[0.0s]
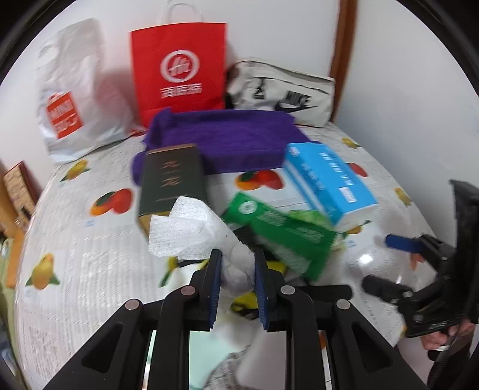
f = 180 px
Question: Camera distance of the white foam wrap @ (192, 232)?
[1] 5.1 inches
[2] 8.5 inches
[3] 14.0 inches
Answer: 1

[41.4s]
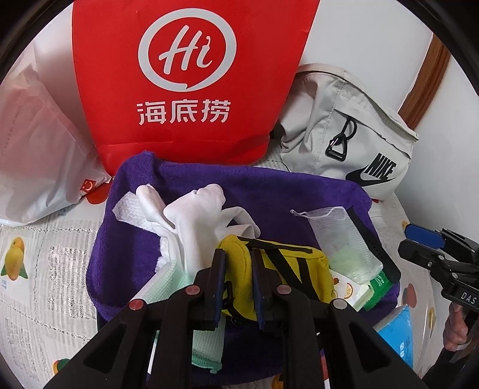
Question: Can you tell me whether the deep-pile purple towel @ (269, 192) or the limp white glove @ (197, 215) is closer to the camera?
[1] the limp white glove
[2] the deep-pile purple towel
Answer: 1

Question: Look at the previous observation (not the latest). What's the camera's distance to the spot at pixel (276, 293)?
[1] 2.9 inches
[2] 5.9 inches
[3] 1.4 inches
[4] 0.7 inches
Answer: 1

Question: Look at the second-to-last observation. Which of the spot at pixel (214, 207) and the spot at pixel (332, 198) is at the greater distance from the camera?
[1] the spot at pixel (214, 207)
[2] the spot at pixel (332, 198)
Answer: 1

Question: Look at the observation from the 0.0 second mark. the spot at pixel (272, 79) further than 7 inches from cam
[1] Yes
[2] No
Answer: 1

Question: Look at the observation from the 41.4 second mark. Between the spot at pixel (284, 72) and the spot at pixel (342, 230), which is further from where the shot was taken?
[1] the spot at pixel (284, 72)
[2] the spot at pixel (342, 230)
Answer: 2

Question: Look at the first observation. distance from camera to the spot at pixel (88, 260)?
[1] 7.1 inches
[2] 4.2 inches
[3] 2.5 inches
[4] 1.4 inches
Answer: 1

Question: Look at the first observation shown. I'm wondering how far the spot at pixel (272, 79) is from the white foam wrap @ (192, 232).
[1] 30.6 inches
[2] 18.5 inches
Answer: 2

